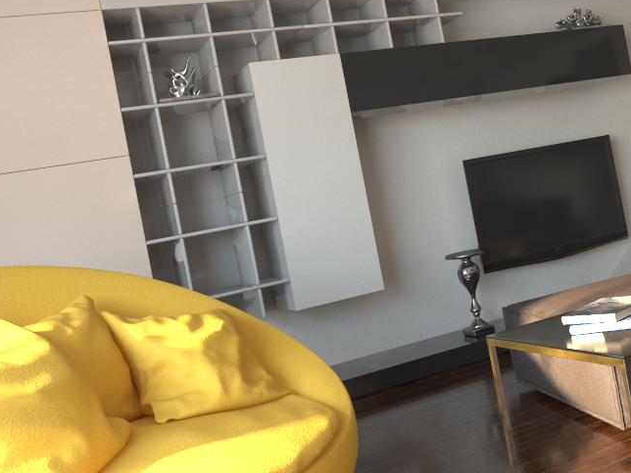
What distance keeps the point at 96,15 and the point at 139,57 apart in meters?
0.31

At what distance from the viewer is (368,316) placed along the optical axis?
5000 millimetres

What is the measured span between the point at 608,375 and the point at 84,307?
1.74 m

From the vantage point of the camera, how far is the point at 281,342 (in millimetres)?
3103

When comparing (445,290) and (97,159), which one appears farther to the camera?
(445,290)

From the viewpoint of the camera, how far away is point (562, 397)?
3391mm

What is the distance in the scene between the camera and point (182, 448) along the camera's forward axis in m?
2.35

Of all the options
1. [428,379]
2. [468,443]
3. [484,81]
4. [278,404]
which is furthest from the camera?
[484,81]

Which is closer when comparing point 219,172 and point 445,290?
point 219,172

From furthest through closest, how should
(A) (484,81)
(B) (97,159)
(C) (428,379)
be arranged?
(A) (484,81) > (C) (428,379) > (B) (97,159)

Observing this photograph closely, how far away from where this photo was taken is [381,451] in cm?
345

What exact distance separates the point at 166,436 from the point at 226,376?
0.32 m

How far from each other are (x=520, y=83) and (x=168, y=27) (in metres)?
1.99

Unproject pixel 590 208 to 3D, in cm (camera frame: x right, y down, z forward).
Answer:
(174, -17, 532)

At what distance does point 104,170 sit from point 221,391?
73.8 inches

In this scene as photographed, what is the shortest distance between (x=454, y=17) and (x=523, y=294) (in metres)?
1.77

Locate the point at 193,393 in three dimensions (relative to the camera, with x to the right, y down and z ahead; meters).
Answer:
(-0.35, 0.46, 2.67)

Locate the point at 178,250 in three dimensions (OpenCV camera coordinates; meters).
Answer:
(-0.66, 0.06, 4.42)

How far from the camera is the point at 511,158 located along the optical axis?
203 inches

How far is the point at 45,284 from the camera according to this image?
9.88 ft

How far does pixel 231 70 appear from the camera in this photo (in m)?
4.79

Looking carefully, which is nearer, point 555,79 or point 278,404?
point 278,404

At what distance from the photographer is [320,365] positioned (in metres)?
3.00
